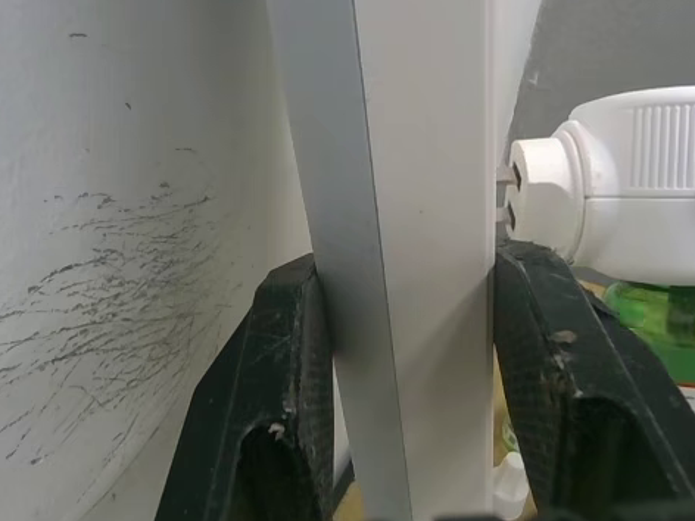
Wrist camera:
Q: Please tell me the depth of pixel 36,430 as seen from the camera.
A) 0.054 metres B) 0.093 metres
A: B)
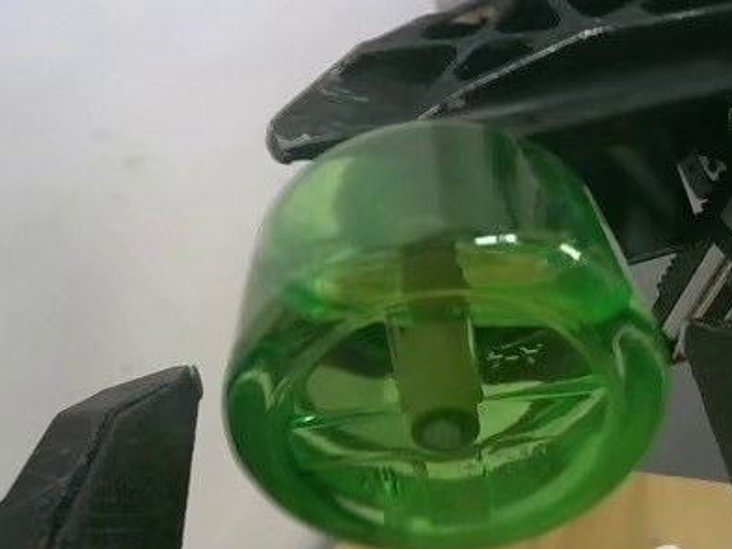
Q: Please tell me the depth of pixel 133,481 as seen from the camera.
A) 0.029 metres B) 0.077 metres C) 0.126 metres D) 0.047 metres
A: B)
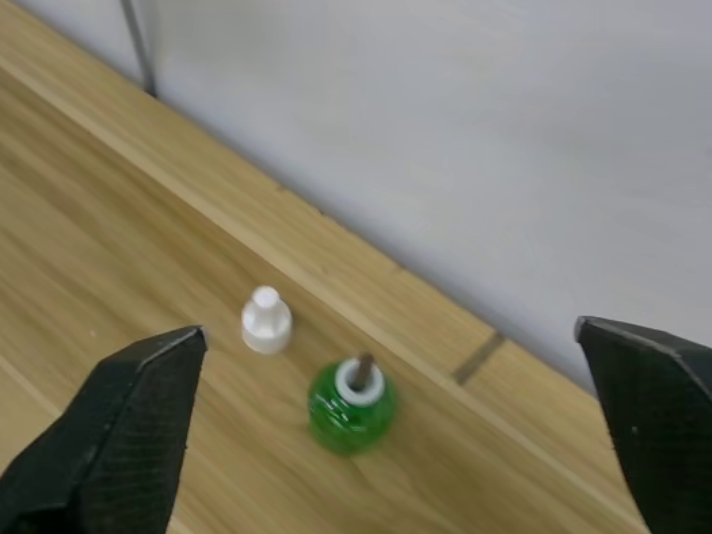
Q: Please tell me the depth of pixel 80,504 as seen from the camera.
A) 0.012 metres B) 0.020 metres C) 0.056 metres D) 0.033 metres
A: C)
